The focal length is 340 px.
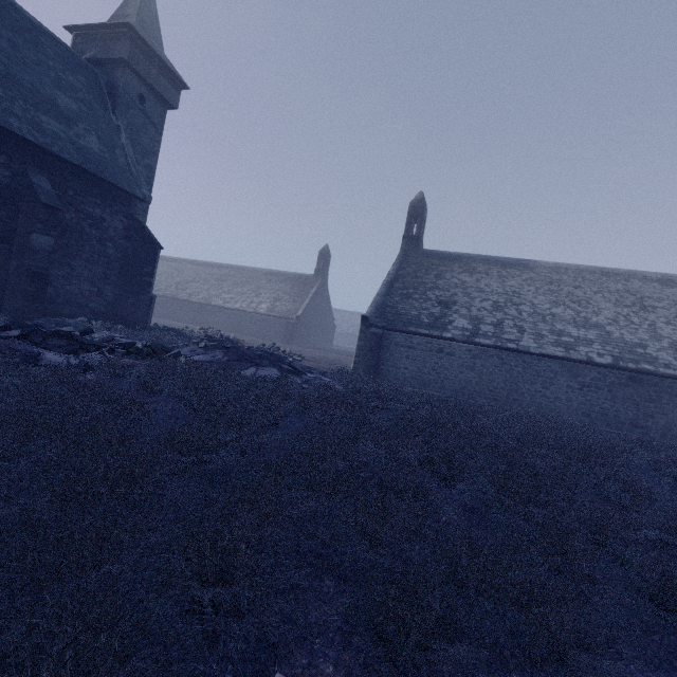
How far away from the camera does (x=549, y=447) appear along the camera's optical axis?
24.4ft

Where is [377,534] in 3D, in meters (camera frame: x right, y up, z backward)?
(0.34, -1.75, -3.02)

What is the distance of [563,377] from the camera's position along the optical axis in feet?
51.9

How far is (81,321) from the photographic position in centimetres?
1453

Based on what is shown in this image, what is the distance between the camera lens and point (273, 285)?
42.7 m

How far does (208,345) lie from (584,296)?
19.9m

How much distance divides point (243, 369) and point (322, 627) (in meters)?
9.51

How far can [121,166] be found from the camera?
54.7 ft

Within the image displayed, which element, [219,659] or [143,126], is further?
[143,126]

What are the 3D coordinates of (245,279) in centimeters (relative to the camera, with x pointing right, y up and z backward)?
(-1209, 767, -4422)

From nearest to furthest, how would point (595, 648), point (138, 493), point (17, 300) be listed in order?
1. point (595, 648)
2. point (138, 493)
3. point (17, 300)

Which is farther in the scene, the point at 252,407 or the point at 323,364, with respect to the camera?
the point at 323,364

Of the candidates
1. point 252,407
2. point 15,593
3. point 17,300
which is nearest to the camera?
point 15,593

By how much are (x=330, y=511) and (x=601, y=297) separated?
21840 mm

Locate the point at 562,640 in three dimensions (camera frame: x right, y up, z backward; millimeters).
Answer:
(1470, -1985, -2225)

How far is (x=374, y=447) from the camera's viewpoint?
5.48 m

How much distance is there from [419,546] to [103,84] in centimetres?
2491

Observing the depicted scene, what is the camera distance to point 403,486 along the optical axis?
3.72 m

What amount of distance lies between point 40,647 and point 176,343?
17.7m

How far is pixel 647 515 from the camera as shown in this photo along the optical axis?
4664 millimetres

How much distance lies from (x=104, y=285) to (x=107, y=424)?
50.6ft

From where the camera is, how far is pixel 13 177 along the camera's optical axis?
487 inches

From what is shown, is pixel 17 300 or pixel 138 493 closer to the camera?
pixel 138 493
